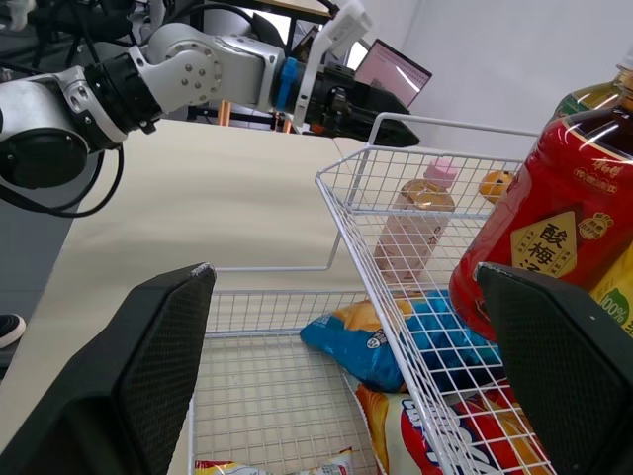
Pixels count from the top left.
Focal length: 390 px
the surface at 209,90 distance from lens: 0.333 m
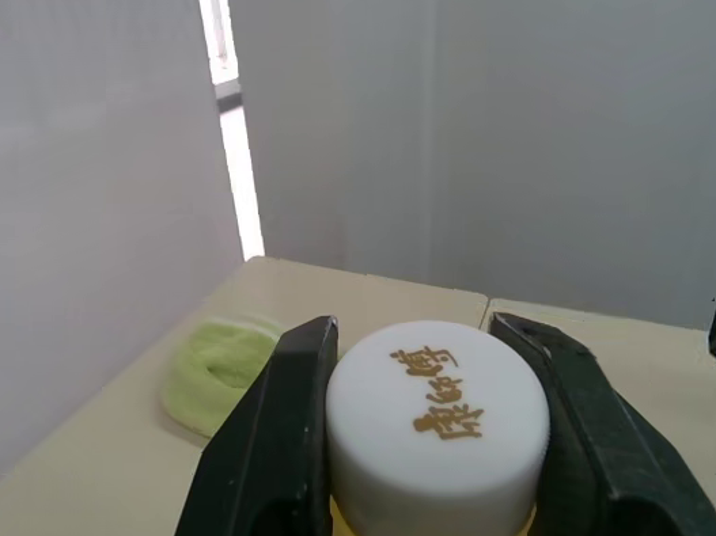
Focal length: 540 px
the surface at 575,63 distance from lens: 0.785 m
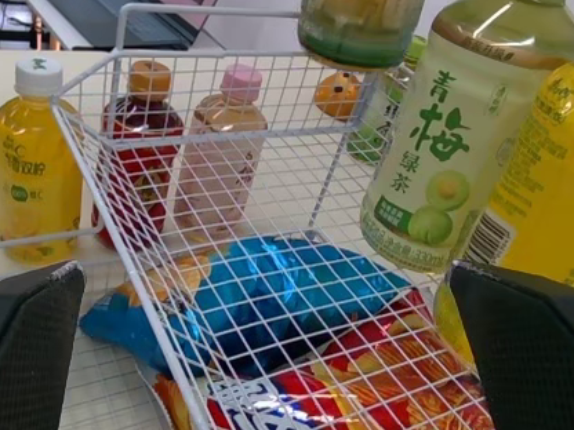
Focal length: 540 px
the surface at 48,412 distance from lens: 0.078 m
